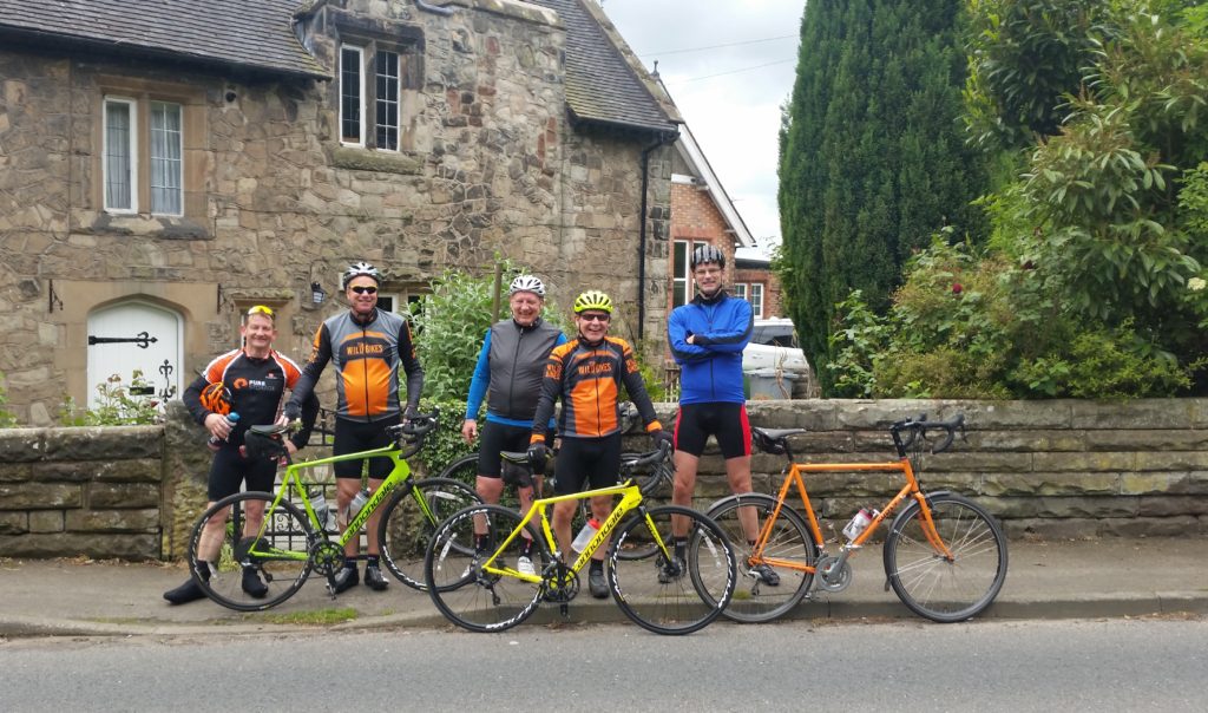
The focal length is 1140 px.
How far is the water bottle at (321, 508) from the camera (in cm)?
716.4
